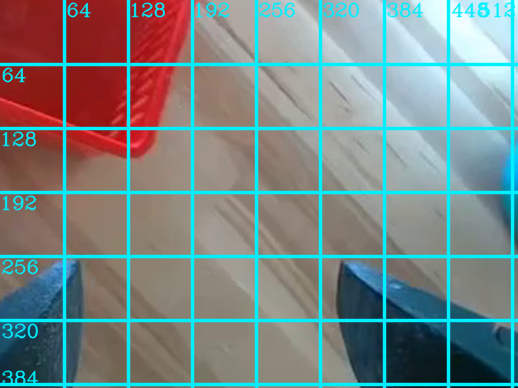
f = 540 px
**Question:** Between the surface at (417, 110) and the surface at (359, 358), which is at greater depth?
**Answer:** The surface at (417, 110)

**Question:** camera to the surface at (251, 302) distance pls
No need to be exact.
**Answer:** Around 25 centimeters

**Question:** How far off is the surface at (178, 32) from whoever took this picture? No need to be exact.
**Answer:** Around 19 centimeters

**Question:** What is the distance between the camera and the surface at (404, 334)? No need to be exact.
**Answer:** Around 9 centimeters

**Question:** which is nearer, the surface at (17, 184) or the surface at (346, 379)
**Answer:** The surface at (17, 184)

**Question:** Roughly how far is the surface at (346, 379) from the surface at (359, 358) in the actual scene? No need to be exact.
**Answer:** Around 17 centimeters

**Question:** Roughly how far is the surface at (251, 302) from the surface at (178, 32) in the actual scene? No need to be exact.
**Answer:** Around 12 centimeters

